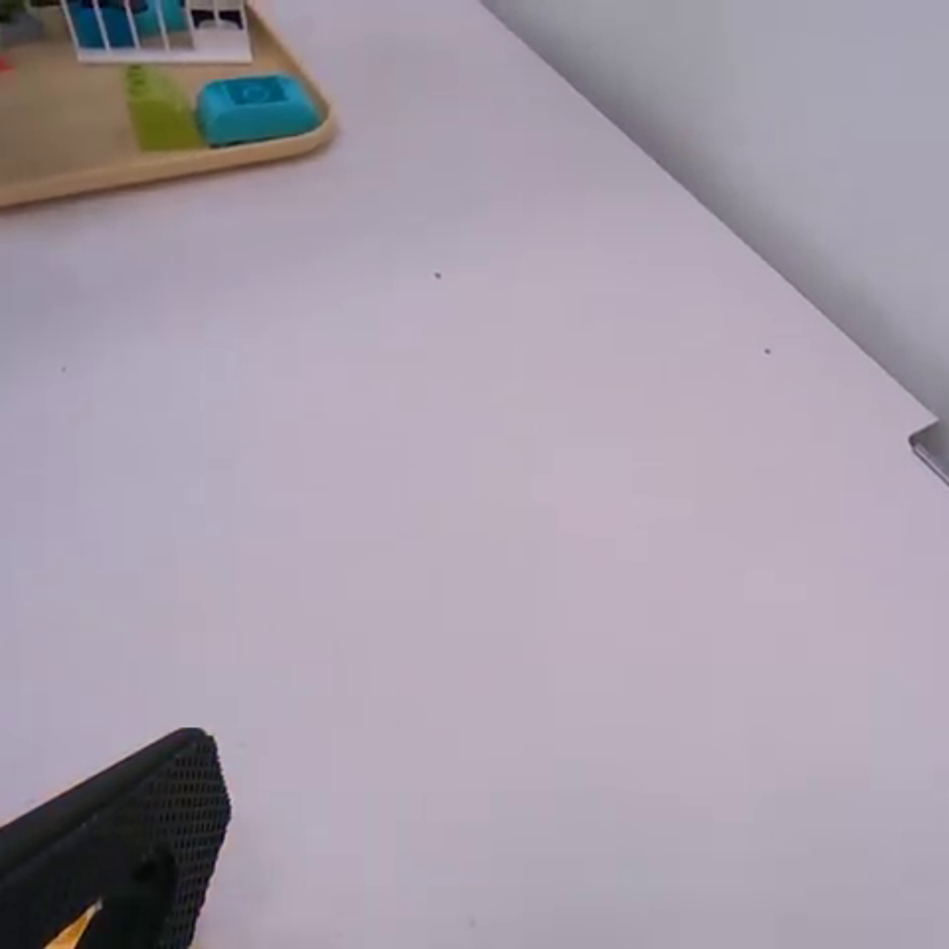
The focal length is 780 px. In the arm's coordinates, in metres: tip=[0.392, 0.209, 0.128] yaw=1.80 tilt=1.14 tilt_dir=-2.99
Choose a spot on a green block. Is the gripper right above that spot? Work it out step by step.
Green block: at (161, 109)
Going straight down, the gripper lands: below the image
Error right in the image ≈ -0.207 m
Error up in the image ≈ 0.376 m
Image right, in the arm's axes = (cos(yaw), sin(yaw)) = (cos(1.80), sin(1.80)) = (-0.227, 0.974)
Image up, in the arm's axes = (-sin(yaw), cos(yaw)) = (-0.974, -0.227)
Move = error right × image right + error up × image up = -0.207 × (-0.227, 0.974) + 0.376 × (-0.974, -0.227) = (-0.319, -0.287) m
Goal = tip + move = (0.392, 0.209) + (-0.319, -0.287) = (0.073, -0.078) m
Length of the move = √((-0.319)² + (-0.287)²) = 0.429 m
Lined up (within 0.02 m)? 0.429 ≥ 0.02, so no
